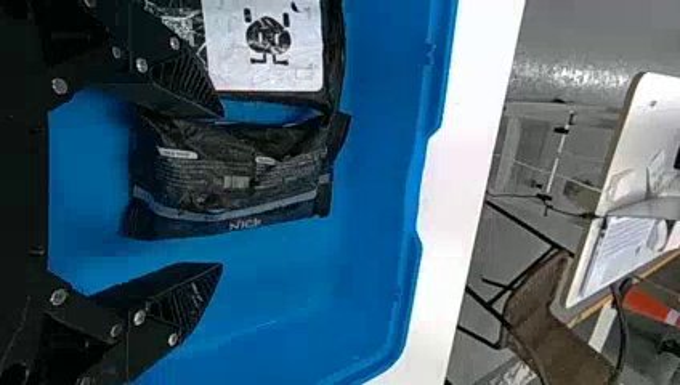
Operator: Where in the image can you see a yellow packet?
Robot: I'd need a view that shows the yellow packet, and this one doesn't.
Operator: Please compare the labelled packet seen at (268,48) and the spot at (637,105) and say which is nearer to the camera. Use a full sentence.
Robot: From the camera's viewpoint, the closer of the labelled packet seen at (268,48) and the spot at (637,105) is the labelled packet seen at (268,48).
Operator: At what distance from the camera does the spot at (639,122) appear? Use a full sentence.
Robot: From the viewpoint of this photo, the spot at (639,122) is 78.6 cm away.
